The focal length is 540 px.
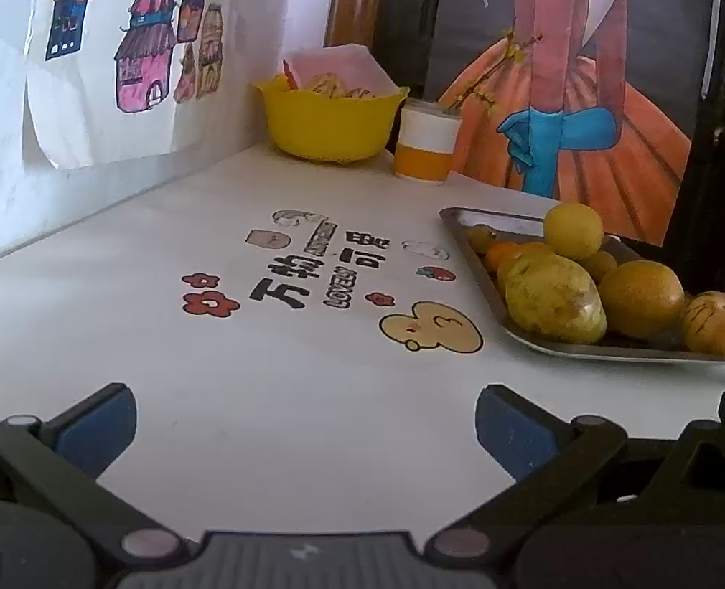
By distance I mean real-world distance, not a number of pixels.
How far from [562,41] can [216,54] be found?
28.62 inches

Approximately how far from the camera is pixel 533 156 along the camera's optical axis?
39.71 inches

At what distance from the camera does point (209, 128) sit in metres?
0.548

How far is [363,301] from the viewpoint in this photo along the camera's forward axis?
1.049 ft

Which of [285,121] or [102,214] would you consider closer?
[102,214]

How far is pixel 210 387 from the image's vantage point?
0.691 ft

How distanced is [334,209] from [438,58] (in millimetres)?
615

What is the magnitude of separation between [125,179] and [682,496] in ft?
1.435

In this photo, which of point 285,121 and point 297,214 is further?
point 285,121

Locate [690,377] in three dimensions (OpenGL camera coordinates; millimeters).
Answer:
(215, -57, -298)

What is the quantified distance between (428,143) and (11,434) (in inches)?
25.61

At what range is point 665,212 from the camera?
1.021 m

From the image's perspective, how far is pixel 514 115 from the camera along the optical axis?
98.2 cm

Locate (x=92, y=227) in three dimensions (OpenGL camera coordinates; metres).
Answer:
(-0.189, 0.046, -0.339)

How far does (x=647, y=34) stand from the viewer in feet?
2.887

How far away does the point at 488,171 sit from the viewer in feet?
3.390

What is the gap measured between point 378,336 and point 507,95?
84.6cm

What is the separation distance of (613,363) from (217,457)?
0.240m

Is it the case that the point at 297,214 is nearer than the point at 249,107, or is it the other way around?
the point at 297,214

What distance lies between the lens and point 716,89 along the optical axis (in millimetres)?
902

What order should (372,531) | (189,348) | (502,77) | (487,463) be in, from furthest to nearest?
(502,77) → (189,348) → (487,463) → (372,531)

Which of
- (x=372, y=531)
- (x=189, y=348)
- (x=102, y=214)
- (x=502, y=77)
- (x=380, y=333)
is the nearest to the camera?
(x=372, y=531)

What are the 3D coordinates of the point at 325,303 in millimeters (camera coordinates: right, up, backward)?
(-21, -5, -309)
